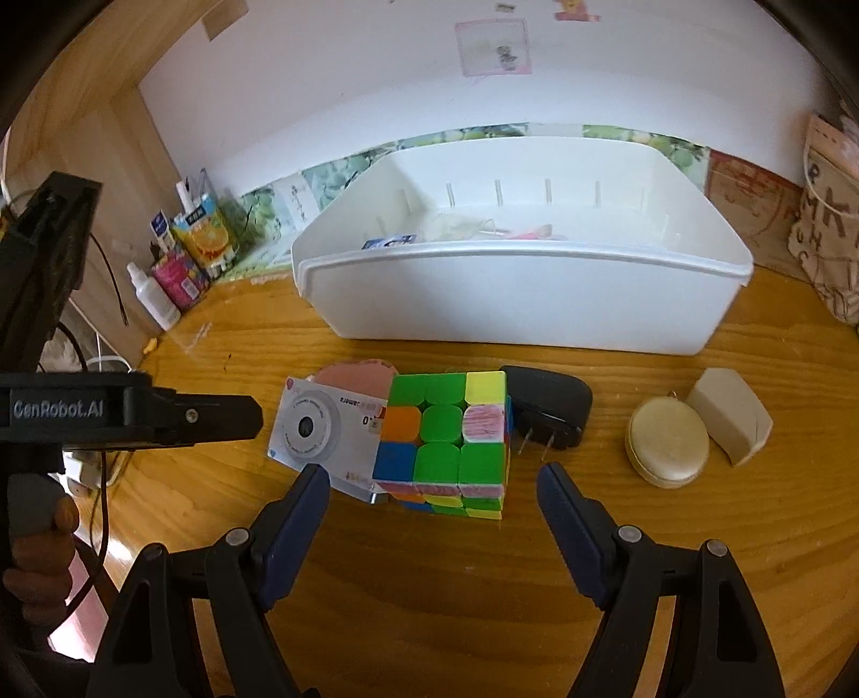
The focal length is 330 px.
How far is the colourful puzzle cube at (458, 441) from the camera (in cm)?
14.1
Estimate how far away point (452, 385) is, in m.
0.148
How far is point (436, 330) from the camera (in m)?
0.226
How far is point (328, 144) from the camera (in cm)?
32.9
